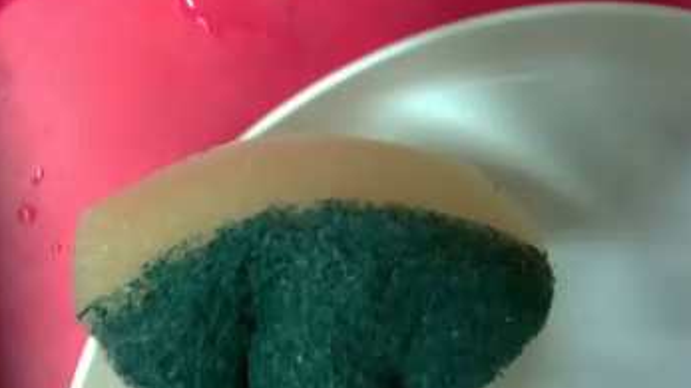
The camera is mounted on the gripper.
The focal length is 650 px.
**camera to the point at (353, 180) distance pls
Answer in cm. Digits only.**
7.4

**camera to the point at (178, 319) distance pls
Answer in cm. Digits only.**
6.8

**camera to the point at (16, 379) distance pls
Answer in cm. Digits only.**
12.5

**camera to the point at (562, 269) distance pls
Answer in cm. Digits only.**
13.3

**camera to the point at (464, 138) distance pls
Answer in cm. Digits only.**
12.3

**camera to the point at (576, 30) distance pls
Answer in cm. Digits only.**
11.1

